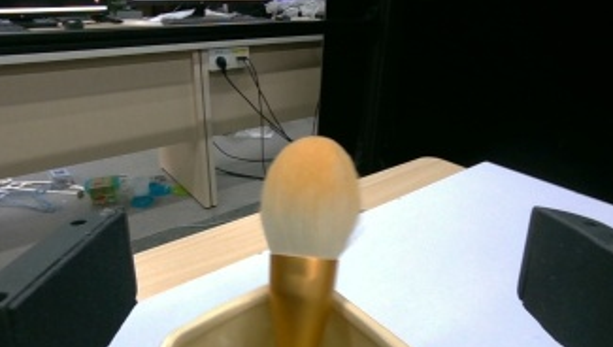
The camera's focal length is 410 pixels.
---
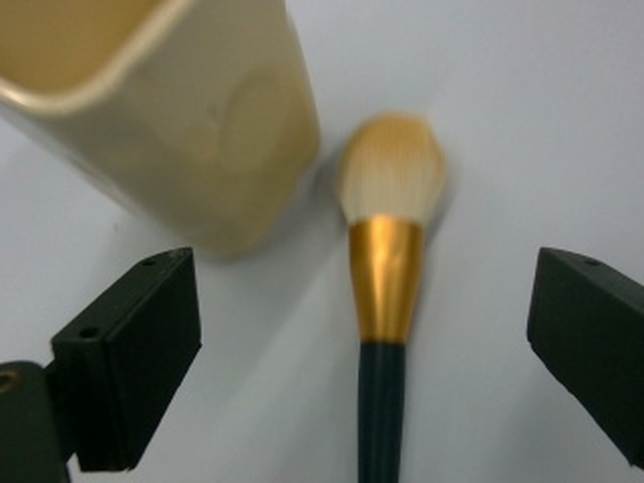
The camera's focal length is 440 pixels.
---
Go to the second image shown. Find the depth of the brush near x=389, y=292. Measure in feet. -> From where the picture was taken, the brush near x=389, y=292 is about 0.5 ft away.
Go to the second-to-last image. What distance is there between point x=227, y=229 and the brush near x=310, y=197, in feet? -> The distance from point x=227, y=229 to the brush near x=310, y=197 is 1.1 ft.
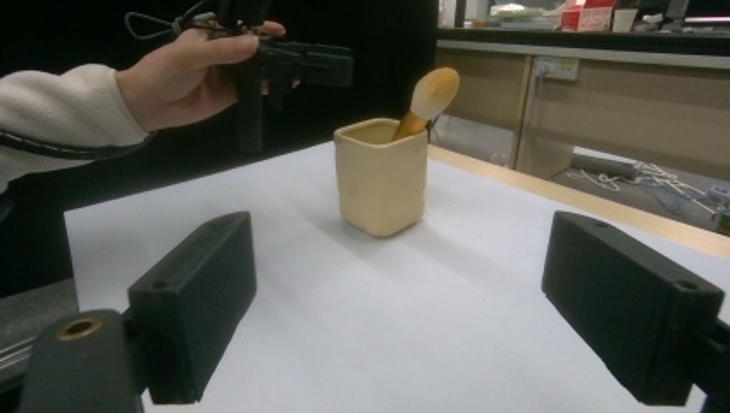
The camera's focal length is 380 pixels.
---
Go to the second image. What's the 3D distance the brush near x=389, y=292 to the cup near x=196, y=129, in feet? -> The cup near x=196, y=129 lies at a distance from the brush near x=389, y=292 of about 0.3 ft.
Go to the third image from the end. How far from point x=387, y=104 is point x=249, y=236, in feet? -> The estimated distance from point x=387, y=104 to point x=249, y=236 is 3.4 ft.
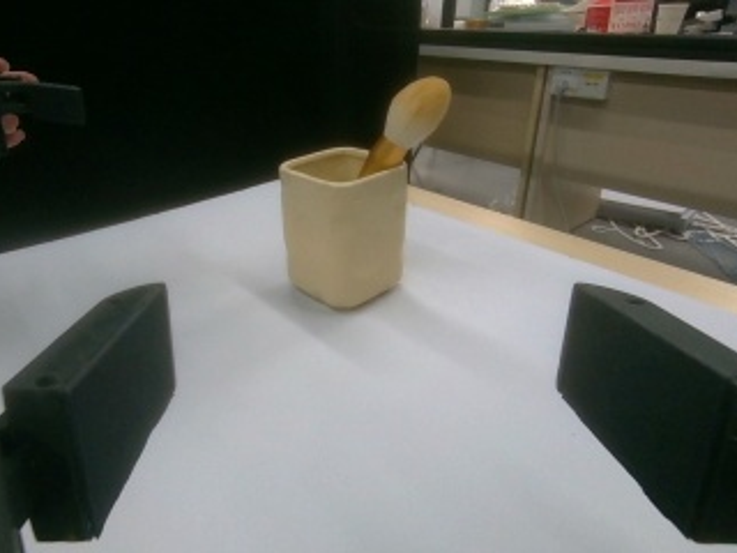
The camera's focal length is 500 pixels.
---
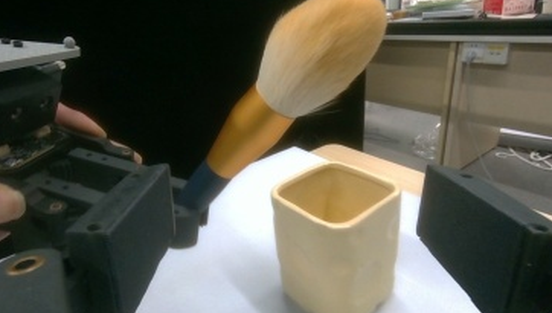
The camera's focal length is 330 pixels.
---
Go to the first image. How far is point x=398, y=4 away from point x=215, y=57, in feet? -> distance from point x=398, y=4 to point x=215, y=57 is roughly 2.2 ft
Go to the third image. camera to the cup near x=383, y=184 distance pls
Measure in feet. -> Measured from the camera, the cup near x=383, y=184 is 1.2 ft away.
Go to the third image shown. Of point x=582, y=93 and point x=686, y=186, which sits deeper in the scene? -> Between point x=582, y=93 and point x=686, y=186, the greater distance from the camera belongs to point x=686, y=186.
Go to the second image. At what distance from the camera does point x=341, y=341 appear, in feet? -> Point x=341, y=341 is at a depth of 0.6 ft.
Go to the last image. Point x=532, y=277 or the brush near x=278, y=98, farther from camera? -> Of point x=532, y=277 and the brush near x=278, y=98, the camera is farther from the brush near x=278, y=98.
